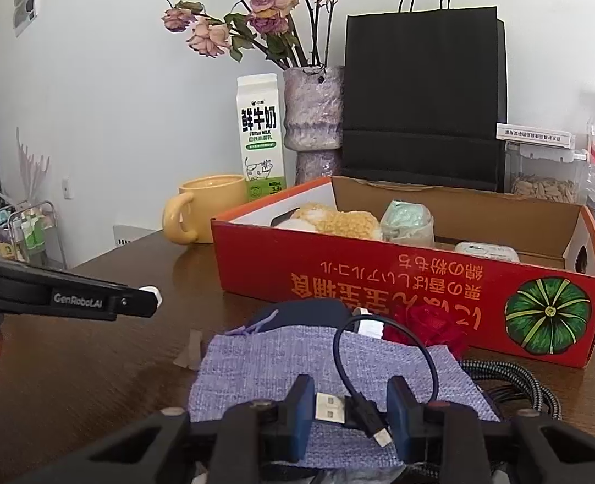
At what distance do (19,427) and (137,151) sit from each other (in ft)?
3.540

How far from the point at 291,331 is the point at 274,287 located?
129mm

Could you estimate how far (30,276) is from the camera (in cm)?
16.4

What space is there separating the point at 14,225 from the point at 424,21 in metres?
1.687

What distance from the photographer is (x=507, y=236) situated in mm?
436

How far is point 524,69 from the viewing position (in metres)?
0.555

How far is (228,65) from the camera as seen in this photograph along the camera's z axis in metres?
0.891

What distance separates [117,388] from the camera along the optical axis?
0.835 feet

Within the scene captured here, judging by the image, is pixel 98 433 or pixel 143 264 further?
pixel 143 264

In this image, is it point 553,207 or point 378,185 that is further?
point 378,185

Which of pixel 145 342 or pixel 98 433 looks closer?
pixel 98 433

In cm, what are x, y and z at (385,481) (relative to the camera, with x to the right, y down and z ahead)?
(3.8, 10.8, 16.0)

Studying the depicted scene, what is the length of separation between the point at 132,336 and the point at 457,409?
301 mm

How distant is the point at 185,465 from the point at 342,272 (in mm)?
238

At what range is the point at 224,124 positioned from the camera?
37.15 inches

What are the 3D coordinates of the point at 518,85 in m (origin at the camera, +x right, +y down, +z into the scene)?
(0.351, -0.270, 0.569)

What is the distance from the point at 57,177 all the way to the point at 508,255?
5.832 feet

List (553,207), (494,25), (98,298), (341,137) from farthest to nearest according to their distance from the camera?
(341,137)
(494,25)
(553,207)
(98,298)

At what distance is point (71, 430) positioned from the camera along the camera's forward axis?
21.3 cm

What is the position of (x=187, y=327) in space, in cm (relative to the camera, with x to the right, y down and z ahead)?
(-9.4, 7.0, 33.3)

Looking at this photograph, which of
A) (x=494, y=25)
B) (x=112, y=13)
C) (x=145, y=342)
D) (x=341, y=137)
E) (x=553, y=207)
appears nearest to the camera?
(x=145, y=342)

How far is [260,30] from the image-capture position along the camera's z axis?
601mm

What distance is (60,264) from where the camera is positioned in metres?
1.716
